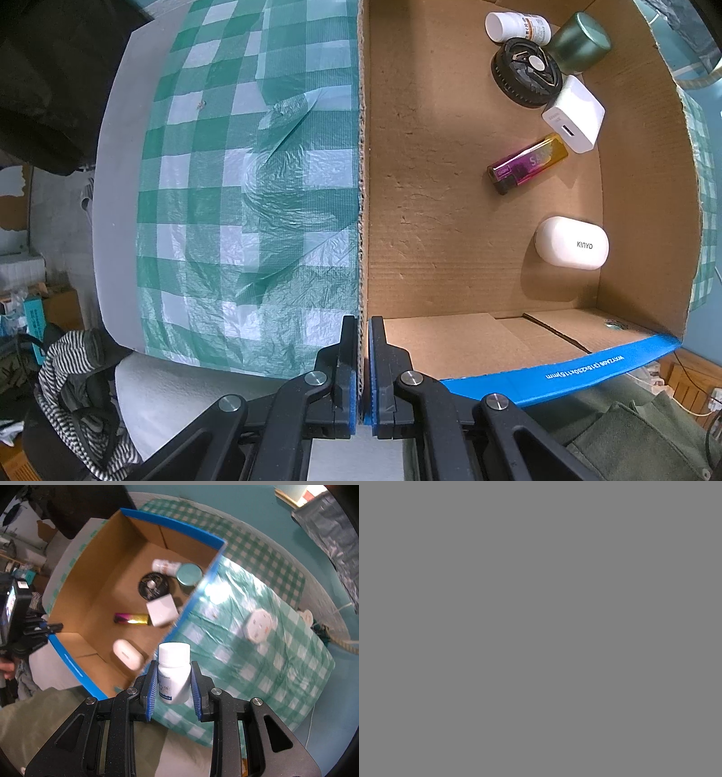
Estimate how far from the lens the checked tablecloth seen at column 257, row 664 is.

Approx. 24.5 centimeters.

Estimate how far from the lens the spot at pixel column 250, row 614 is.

Approx. 25.2 centimeters.

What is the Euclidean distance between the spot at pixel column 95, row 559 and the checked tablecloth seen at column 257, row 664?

Approx. 40.8 centimeters.

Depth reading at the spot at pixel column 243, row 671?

Approx. 25.0 centimeters.

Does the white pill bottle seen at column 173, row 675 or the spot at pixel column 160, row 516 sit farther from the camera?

The spot at pixel column 160, row 516.

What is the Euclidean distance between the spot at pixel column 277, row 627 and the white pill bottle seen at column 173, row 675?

Approx. 26.9 centimeters.

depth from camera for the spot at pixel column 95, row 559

Approx. 23.3 centimeters.

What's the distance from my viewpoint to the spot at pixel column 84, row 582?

Approx. 24.3 centimeters.

